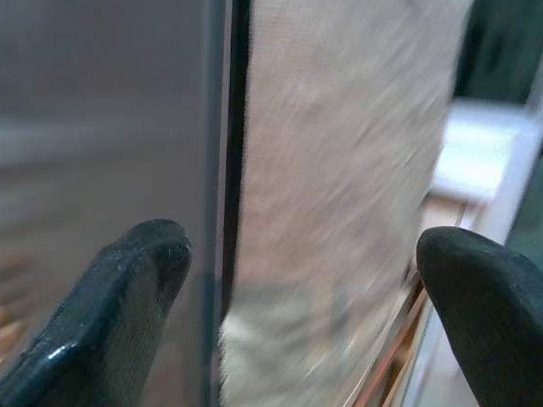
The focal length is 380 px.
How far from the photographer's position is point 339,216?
0.691 feet

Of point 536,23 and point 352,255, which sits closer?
point 352,255

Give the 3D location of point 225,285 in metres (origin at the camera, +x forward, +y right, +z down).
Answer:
(0.202, -0.025, 0.045)

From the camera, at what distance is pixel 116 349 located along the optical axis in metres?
0.064

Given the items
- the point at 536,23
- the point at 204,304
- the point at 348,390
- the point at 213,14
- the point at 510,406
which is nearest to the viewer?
the point at 510,406

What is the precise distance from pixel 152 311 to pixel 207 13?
12.9 cm

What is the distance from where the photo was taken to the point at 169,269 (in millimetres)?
87

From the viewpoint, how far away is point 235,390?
0.203 m

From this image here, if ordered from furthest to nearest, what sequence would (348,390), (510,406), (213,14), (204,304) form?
(348,390) → (204,304) → (213,14) → (510,406)

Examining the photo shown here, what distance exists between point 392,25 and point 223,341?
19.7 centimetres

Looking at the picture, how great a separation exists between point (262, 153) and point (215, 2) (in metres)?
0.065

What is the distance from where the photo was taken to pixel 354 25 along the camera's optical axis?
16.5cm

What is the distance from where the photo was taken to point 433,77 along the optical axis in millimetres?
291

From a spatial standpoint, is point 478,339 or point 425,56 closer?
point 478,339

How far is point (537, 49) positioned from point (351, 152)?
1026 mm

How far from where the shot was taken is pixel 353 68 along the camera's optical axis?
0.576 feet

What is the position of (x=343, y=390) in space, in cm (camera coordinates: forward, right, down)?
(29.8, 5.7, 15.0)

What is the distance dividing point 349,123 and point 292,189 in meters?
0.047

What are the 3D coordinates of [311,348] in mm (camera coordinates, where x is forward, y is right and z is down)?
(234, 25, 91)

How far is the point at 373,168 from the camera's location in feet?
0.755

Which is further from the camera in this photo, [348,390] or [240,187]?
[348,390]

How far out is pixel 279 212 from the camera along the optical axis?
178 mm

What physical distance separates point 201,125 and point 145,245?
10.9cm
